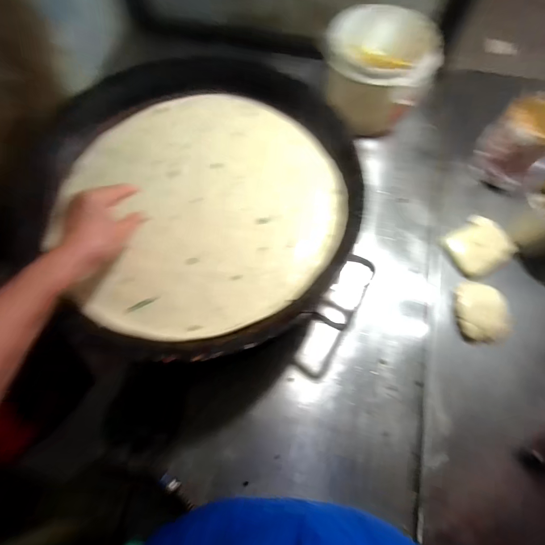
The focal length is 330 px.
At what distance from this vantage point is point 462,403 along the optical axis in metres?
0.516

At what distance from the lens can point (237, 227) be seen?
534 millimetres

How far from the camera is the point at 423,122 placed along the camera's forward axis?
2.325 feet

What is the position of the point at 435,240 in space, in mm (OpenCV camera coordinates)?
(310, -62, 632)

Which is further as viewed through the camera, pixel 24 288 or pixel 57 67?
pixel 57 67

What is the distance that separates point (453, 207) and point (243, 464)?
64.0 cm

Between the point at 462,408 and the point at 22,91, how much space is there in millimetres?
938

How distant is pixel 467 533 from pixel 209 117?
2.499 feet

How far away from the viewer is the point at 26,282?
32.8cm

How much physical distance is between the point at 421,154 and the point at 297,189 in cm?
34.8

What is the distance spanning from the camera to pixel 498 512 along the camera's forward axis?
453 millimetres

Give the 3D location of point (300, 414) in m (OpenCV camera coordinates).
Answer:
(0.045, 0.227, 0.529)

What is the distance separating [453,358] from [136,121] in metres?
0.690

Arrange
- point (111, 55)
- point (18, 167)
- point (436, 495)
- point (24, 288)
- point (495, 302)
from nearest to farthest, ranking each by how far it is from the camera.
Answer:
point (24, 288) → point (436, 495) → point (495, 302) → point (18, 167) → point (111, 55)

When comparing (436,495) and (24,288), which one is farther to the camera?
(436,495)

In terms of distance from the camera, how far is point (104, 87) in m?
0.587

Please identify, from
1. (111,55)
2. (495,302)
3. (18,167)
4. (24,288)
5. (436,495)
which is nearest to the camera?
(24,288)

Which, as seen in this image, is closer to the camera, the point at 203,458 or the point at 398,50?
the point at 203,458

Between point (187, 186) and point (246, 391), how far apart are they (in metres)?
0.356

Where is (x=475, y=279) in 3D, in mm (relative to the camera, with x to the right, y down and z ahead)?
(360, 13, 589)

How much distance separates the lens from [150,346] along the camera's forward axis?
38.8 centimetres

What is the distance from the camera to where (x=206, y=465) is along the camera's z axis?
490 millimetres

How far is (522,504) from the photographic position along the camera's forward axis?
0.449 metres
